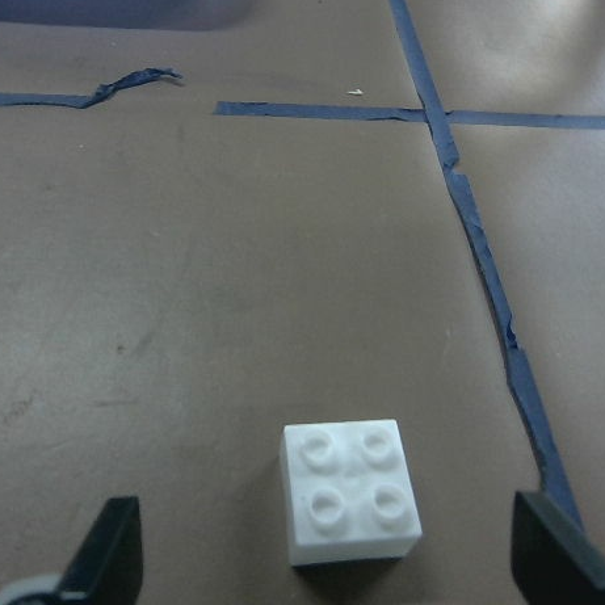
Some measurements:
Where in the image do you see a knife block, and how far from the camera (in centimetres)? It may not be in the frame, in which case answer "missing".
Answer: missing
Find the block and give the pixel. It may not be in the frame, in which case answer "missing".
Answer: (x=352, y=494)
